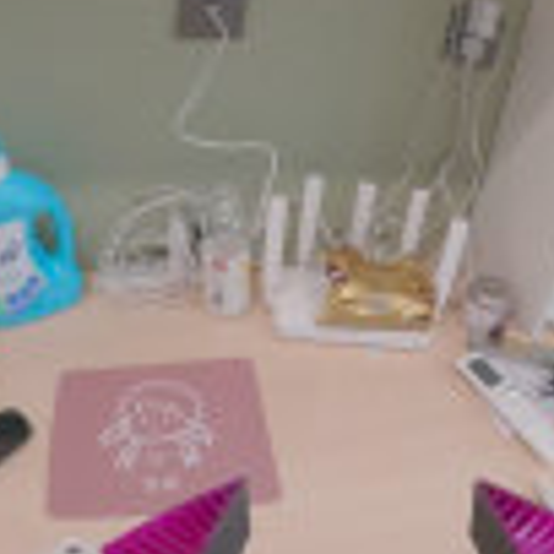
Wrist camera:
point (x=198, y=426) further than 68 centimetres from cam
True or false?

false

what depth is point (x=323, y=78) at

63.3 centimetres

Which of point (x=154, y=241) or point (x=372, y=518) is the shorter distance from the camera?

point (x=372, y=518)

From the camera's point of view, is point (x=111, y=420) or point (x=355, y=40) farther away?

point (x=355, y=40)

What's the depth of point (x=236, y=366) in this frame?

60.8 centimetres

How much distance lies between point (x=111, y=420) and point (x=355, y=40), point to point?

58.6 centimetres

